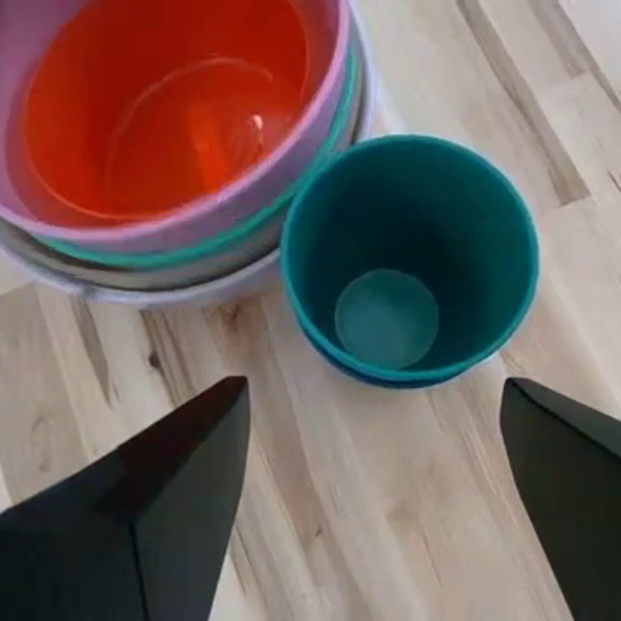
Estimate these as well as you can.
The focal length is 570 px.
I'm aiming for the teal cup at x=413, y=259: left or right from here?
right
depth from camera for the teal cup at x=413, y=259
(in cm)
27.3
